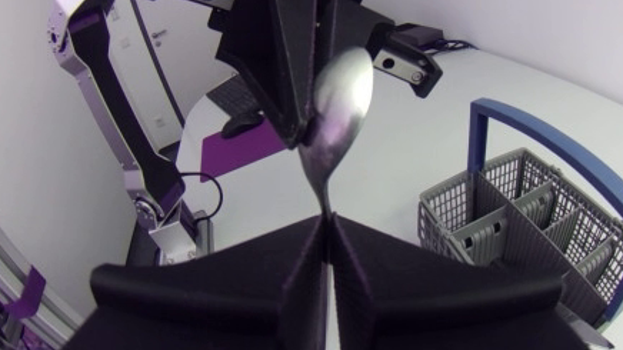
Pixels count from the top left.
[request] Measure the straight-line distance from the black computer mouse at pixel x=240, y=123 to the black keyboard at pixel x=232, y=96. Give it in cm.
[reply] approx. 32.7cm
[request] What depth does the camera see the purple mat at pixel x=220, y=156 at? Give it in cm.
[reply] approx. 78.4cm
